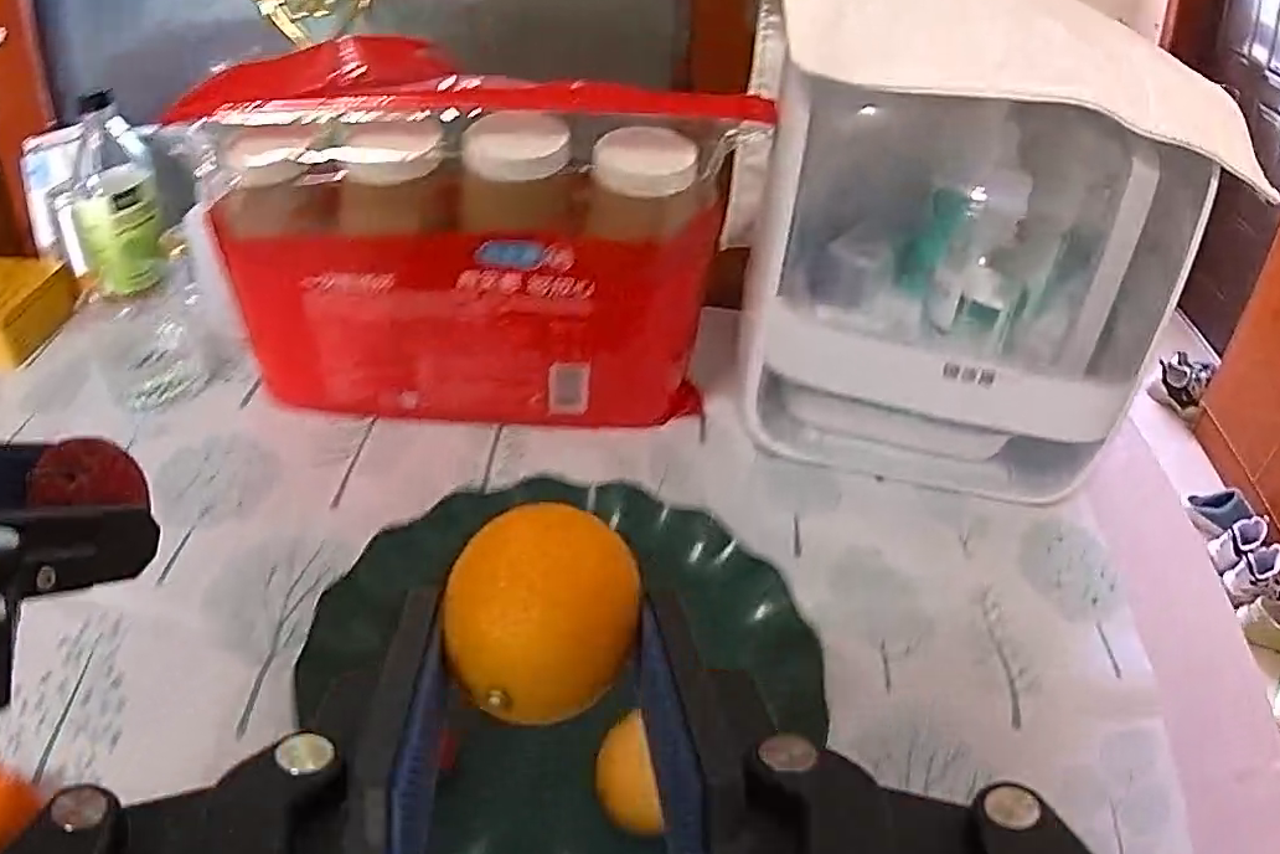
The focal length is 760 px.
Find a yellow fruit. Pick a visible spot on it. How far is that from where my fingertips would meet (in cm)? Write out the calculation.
Where the fingertips would meet: at (548, 619), depth ≈ 12.9 cm
Yellow fruit: at (542, 596), depth ≈ 10.5 cm
Ahead = object depth - fingertip depth = 10.5 - 12.9 = -2.4 cm
Right of the fingertips ≈ -0.1 cm
Down from the fingertips ≈ -1.0 cm
Distance = √(ahead² + right² + down²) = √((-2.4)² + (-0.1)² + (-1.0)²) = 2.6 cm
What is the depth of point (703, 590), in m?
0.372
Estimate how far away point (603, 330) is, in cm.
42.7
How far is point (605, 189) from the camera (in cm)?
37.9
